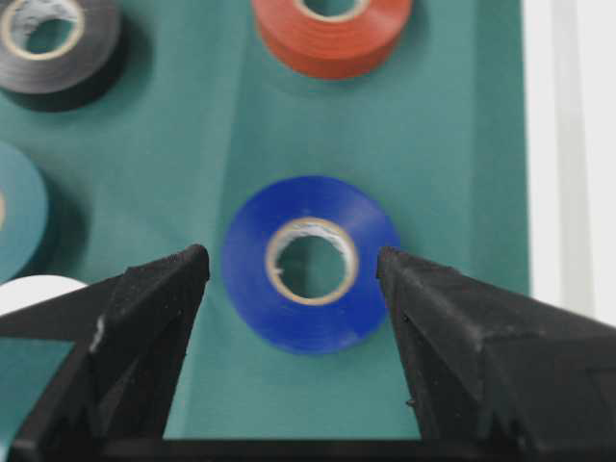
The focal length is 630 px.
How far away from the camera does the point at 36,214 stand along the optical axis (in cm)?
26.2

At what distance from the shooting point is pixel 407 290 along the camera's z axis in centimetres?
12.8

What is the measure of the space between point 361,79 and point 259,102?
0.166ft

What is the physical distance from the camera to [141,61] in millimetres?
303

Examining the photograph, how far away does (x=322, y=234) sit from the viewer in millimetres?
273

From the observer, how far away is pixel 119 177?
28.6cm

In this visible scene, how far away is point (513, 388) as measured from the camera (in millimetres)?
80

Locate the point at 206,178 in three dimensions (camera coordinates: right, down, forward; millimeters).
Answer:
(-45, -28, 287)

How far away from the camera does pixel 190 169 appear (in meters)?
0.29

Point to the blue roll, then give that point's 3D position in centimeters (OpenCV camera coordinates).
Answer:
(310, 308), at (0.3, 2.8, 25.2)

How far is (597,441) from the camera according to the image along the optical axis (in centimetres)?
7.9

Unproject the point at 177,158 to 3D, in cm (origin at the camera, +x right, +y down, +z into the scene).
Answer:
(-5.9, -3.8, 28.9)

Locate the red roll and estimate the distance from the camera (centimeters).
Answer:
[332,43], 28.5 centimeters

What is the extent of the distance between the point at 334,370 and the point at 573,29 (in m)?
0.20

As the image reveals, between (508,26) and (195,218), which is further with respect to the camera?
(508,26)

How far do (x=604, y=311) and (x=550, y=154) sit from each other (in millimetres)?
76

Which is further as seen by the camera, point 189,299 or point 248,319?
point 248,319

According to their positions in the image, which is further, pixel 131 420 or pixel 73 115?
pixel 73 115

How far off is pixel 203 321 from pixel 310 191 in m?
0.07
